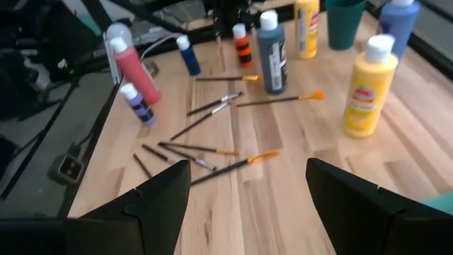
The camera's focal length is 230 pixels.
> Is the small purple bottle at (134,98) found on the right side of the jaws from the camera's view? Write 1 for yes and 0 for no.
0
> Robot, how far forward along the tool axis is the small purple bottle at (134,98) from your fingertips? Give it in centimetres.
36.6 cm.
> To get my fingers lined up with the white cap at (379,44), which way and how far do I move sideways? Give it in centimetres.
Right: 16.7 cm.
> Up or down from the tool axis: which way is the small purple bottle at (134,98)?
Down.
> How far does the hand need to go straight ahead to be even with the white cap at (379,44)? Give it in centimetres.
19.5 cm.
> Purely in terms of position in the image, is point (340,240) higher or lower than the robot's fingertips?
Lower.
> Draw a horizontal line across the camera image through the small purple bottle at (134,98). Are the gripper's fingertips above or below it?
Below.
